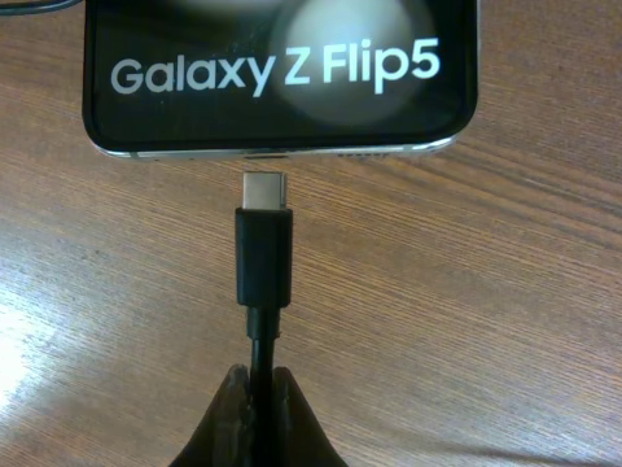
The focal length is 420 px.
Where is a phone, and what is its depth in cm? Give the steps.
Location: (227, 78)
Endpoints: (84, 79), (477, 79)
Apparent size = 477 - 84 = 393 px
Actual size: about 7.0 cm
Distance = focal length * actual size / apparent size = 420 * 7.0 / 393 = 7.5 cm
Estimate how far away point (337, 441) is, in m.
0.264
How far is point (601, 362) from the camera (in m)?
0.240
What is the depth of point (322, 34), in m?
0.070
